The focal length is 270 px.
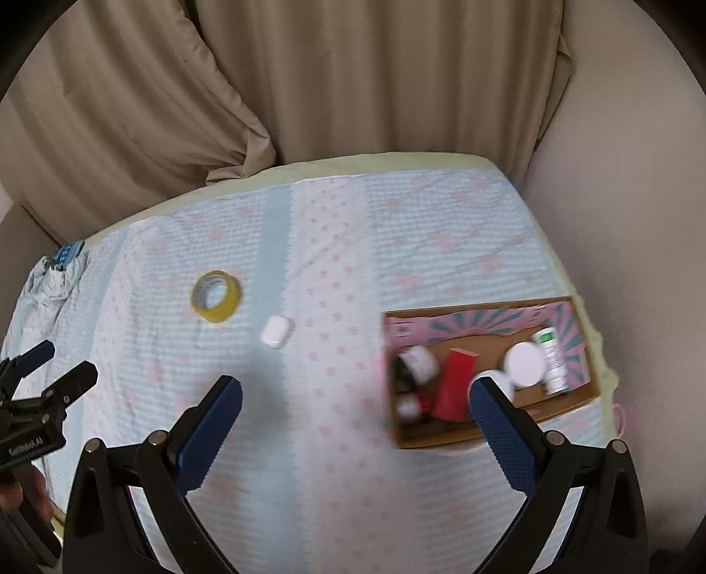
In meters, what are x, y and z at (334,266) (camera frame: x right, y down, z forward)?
(-0.034, -0.067, 0.496)

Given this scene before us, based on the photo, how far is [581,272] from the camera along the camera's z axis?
1.800 ft

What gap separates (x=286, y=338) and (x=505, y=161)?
84.8 centimetres

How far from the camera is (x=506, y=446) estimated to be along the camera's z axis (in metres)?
0.072

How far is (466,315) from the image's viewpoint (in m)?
0.349

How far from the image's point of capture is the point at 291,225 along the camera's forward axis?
1.820 ft

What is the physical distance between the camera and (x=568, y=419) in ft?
1.028

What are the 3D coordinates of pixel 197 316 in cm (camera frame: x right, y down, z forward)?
(-31.2, 2.9, 47.9)

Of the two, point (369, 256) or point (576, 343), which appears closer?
point (576, 343)

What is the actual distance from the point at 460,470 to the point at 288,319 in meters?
0.369

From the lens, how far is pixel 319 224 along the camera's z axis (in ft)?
1.796

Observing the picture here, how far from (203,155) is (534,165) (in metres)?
1.021

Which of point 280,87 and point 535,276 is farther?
point 280,87

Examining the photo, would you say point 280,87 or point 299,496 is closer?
point 299,496

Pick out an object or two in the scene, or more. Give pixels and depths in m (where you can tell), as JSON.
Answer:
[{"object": "cardboard box", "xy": [441, 435]}, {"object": "red carton", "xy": [455, 389], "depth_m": 0.339}, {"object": "small white case", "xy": [277, 331], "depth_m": 0.443}, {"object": "plain wall", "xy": [627, 199]}, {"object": "yellow tape roll", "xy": [216, 296]}, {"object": "white bottle", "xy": [552, 358], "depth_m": 0.330}]

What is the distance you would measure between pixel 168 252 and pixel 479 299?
719 millimetres

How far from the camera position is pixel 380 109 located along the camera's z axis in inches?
23.59

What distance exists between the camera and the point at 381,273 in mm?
480
